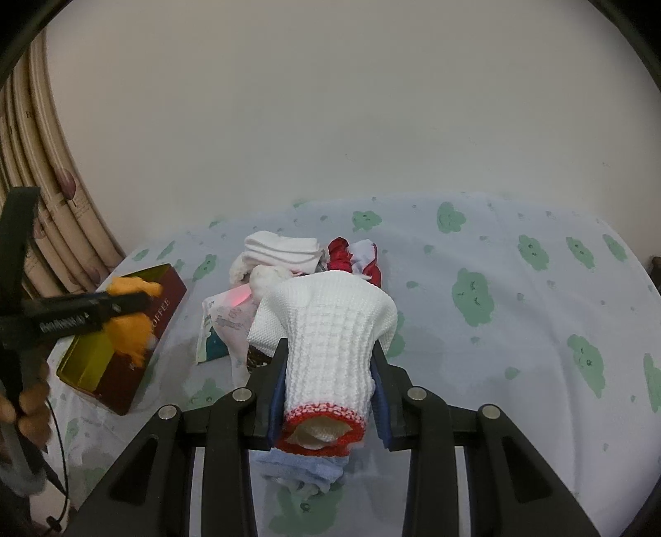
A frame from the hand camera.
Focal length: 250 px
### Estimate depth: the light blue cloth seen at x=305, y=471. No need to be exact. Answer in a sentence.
The light blue cloth seen at x=305, y=471 is at a depth of 10 cm.

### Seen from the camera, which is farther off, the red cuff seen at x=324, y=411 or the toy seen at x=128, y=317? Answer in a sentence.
Between the red cuff seen at x=324, y=411 and the toy seen at x=128, y=317, the greater distance from the camera belongs to the toy.

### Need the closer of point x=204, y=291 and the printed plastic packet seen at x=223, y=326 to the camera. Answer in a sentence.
In the comparison between point x=204, y=291 and the printed plastic packet seen at x=223, y=326, the closer to the camera is the printed plastic packet seen at x=223, y=326.

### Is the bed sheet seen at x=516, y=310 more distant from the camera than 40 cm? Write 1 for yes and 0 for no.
0

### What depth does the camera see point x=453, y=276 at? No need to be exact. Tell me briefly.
Point x=453, y=276 sits 22 cm from the camera.

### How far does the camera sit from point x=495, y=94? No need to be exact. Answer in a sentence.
From the viewpoint of this photo, point x=495, y=94 is 21 cm away.

